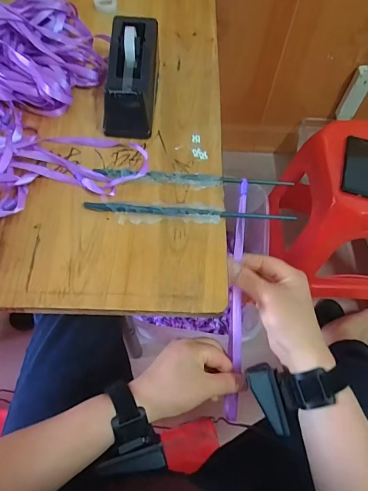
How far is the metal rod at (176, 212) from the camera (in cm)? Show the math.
Opposite edges: (83, 207), (296, 218)
True span ≈ 23.8 cm
Apparent span = √((296 − 83)² + (218 − 207)²) = 213 px
Focal length ≈ 360 px
Depth = focal length × true span ÷ apparent span = 360 × 23.8 ÷ 213 = 40.2 cm
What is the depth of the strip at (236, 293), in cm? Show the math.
Opposite edges: (243, 179), (230, 422)
True span ≈ 28.6 cm
Apparent span = √((243 − 230)² + (422 − 179)²) = 243 px
Depth = focal length × true span ÷ apparent span = 360 × 28.6 ÷ 243 = 42.4 cm
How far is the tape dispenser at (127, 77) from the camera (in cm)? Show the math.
Opposite edges: (136, 17), (127, 138)
True span ≈ 15.3 cm
Apparent span = √((136 − 127)² + (138 − 17)²) = 121 px
Depth = focal length × true span ÷ apparent span = 360 × 15.3 ÷ 121 = 45.5 cm
